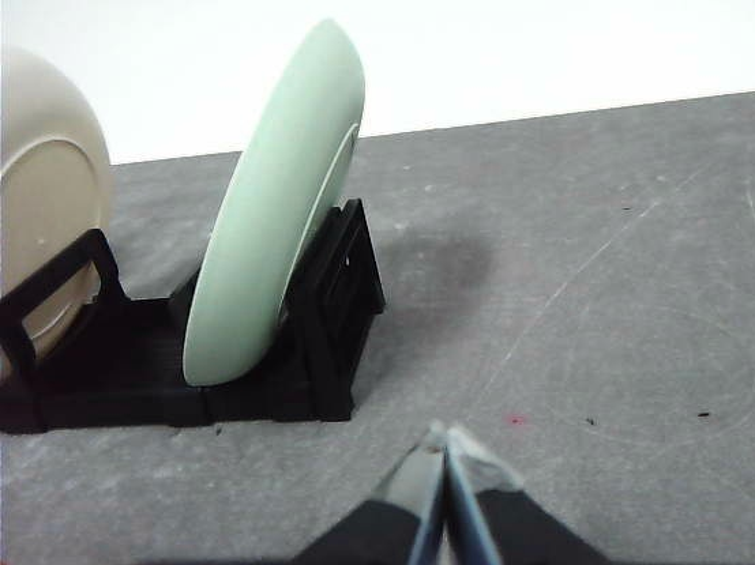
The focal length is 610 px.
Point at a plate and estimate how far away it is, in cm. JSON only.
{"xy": [289, 176], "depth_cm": 24.7}
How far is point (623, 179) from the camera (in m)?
0.535
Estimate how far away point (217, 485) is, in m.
0.297
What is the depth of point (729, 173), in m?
0.512
